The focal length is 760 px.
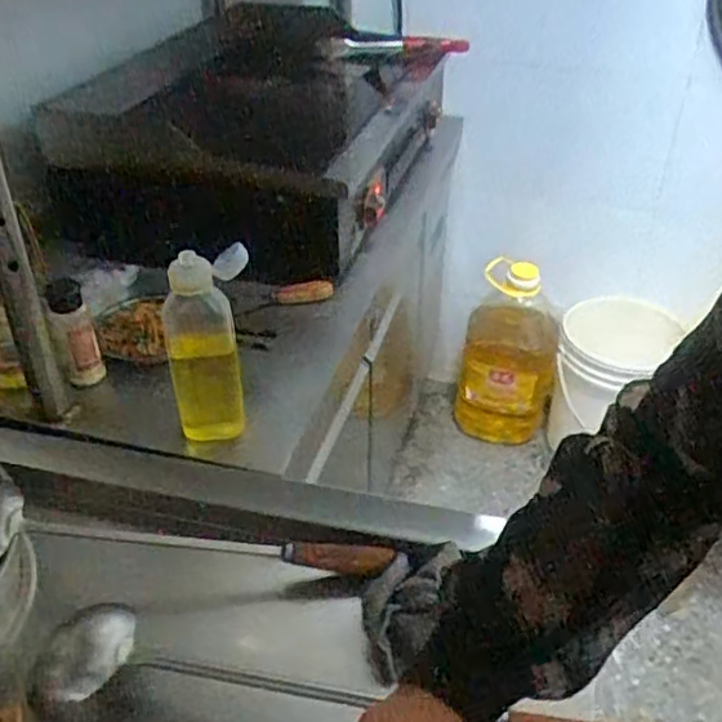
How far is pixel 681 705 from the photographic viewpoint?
1404 millimetres

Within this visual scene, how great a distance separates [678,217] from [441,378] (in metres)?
0.750

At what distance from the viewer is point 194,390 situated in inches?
31.30

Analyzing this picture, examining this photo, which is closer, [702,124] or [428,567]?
[428,567]

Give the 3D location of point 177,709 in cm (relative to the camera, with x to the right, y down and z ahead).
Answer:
(-15.0, 28.6, 61.9)

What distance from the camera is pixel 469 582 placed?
1.325 ft

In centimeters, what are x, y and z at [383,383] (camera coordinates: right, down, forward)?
(5.7, 5.7, 192.3)

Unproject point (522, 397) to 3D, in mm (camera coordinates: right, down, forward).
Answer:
(402, 91, 1879)

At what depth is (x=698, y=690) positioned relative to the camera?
4.642 ft

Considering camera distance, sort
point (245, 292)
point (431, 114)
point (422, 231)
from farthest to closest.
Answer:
point (422, 231) > point (431, 114) > point (245, 292)

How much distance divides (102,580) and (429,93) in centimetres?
104.8

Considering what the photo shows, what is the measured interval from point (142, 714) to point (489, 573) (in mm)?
369

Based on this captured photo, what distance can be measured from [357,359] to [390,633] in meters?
0.521

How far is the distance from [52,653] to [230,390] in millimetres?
300

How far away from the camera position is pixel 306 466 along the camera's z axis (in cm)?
97.8

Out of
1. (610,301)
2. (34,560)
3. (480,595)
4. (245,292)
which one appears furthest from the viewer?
(610,301)

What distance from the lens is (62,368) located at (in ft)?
2.889

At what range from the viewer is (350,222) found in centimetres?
108.0

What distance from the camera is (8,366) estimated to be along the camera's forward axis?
88.9 cm

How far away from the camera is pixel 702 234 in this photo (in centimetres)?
176.0

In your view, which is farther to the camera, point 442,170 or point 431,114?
point 442,170

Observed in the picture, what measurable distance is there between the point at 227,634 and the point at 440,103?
1096 mm

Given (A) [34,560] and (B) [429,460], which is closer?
(A) [34,560]
